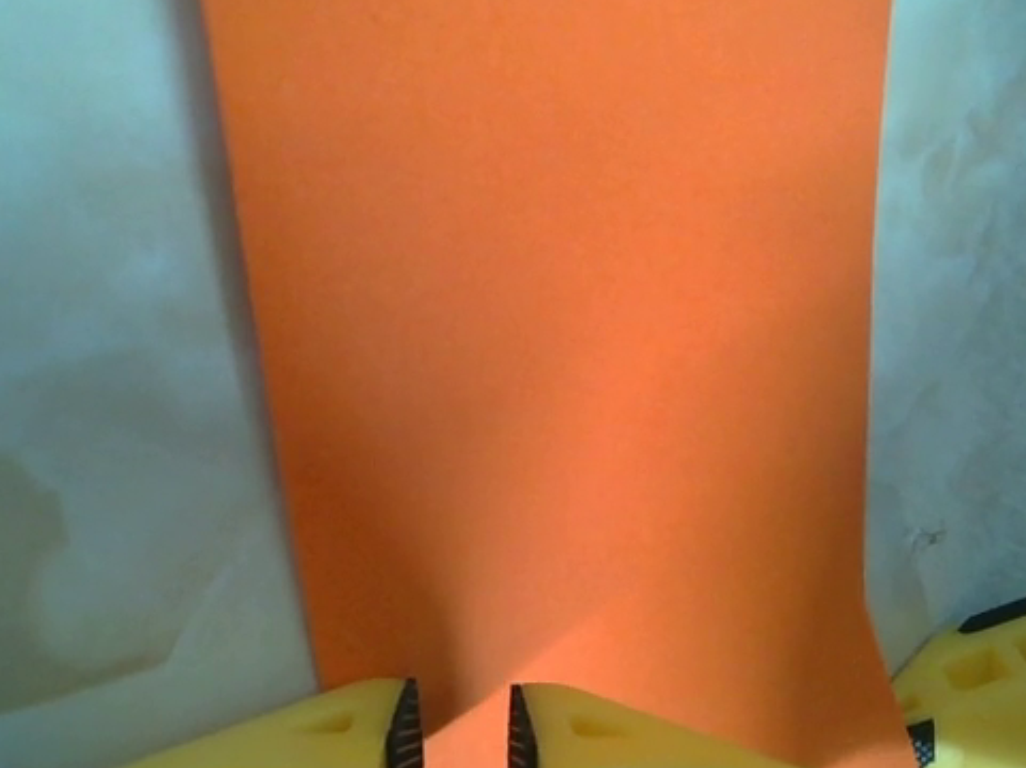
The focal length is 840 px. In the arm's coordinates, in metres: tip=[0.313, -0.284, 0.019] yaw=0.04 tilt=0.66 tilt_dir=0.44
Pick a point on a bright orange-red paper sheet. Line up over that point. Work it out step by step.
Bright orange-red paper sheet: at (551, 139)
Going straight down, the gripper lands at: (443, 705)
Gap right in the picture ≈ 0.013 m
Gap up in the picture ≈ 0.063 m
Picture right, in the arm's axes = (cos(yaw), sin(yaw)) = (cos(0.04), sin(0.04)) = (0.999, 0.040)
Picture up, in the arm's axes = (-sin(yaw), cos(yaw)) = (-0.040, 0.999)
Move = gap right × picture right + gap up × picture up = 0.013 × (0.999, 0.040) + 0.063 × (-0.040, 0.999) = (0.010, 0.063) m
Target = tip + move = (0.313, -0.284) + (0.010, 0.063) = (0.323, -0.221) m
Distance to move = √(0.010² + 0.063²) = 0.064 m
Lined up before the move (within 0.02 m)? 0.064 ≥ 0.02, so no
